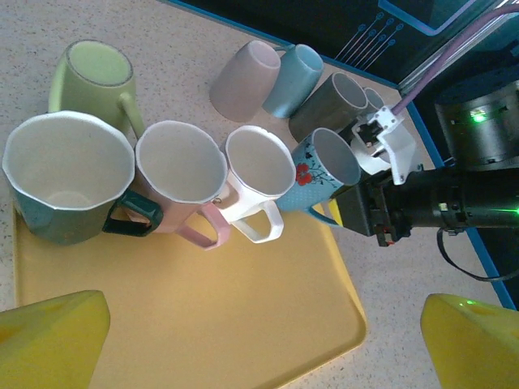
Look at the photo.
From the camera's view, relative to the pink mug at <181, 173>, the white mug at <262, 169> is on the right.
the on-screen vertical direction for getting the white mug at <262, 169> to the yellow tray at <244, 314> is down
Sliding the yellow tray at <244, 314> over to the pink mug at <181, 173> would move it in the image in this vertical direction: up.
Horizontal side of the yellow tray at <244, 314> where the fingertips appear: right
